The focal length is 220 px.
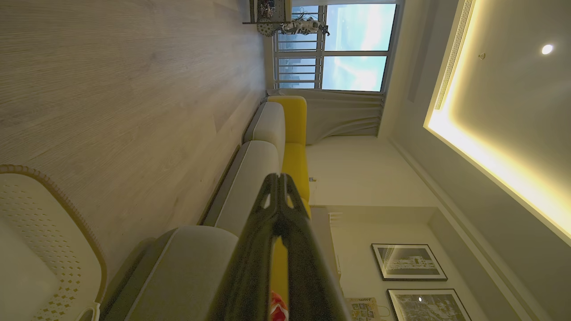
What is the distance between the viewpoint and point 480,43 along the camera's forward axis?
2.528 metres

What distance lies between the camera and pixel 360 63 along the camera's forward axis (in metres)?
3.771

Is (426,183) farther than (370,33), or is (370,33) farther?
(370,33)

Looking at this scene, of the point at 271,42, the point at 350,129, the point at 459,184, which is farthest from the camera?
the point at 350,129

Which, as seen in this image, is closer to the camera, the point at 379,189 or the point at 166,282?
the point at 166,282

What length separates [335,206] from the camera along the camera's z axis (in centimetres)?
250.8

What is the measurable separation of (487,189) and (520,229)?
1.598 feet

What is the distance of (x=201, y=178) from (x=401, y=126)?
3760 mm

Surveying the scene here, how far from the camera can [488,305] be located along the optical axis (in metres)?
1.784

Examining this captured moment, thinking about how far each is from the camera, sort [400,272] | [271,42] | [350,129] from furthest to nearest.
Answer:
[350,129] → [271,42] → [400,272]

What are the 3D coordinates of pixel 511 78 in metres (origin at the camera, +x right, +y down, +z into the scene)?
(2.415, -0.792, 2.166)

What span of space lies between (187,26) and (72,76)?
0.678 m

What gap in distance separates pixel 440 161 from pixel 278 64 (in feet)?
9.560

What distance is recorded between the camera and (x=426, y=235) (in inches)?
99.29

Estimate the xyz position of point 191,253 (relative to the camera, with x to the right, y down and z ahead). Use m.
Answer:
(-0.271, 0.296, 0.634)

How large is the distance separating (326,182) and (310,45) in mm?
2345

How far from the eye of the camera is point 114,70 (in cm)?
59.5

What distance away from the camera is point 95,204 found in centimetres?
53.9

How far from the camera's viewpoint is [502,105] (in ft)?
7.385

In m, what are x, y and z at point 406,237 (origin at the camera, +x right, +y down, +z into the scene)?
(1.431, 0.986, 2.483)

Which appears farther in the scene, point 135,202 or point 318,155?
point 318,155

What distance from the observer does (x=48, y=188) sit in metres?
0.303

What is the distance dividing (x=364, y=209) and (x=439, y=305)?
3.548 ft
